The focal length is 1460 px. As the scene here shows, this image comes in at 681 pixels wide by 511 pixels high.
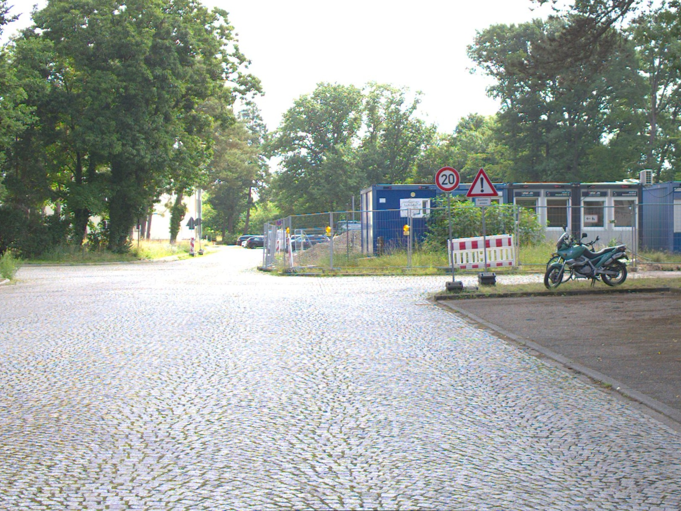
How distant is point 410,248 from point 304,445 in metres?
41.5

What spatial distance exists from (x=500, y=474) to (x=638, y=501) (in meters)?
1.15

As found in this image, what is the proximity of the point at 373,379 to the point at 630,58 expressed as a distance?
27.1m

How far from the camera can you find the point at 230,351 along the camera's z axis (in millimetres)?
18781

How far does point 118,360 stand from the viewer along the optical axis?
16.8m

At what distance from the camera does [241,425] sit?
11503mm

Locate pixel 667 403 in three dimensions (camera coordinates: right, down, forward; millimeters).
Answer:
(3065, 1377, 13635)

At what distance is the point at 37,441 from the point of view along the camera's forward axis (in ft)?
34.2

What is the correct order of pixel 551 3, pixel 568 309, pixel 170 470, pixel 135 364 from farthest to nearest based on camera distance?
pixel 551 3
pixel 568 309
pixel 135 364
pixel 170 470

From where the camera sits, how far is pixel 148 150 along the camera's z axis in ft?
263

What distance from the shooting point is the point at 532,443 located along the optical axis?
1104cm

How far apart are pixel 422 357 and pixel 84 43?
63783 mm

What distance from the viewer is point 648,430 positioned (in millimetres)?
11940

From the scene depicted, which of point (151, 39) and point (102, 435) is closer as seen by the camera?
point (102, 435)

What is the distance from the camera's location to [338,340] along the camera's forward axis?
20912 millimetres

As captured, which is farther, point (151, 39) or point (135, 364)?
point (151, 39)

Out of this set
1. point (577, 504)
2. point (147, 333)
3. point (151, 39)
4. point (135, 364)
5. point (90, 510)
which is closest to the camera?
point (90, 510)

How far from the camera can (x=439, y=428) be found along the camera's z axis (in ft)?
38.9

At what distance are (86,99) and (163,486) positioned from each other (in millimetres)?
72660

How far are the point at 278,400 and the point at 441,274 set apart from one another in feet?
105

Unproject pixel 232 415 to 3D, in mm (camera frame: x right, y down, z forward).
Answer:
(-896, 1319, 12105)

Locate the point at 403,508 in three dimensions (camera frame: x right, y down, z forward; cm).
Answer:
(35, 140, 815)

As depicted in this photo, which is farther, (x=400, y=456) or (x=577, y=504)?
(x=400, y=456)
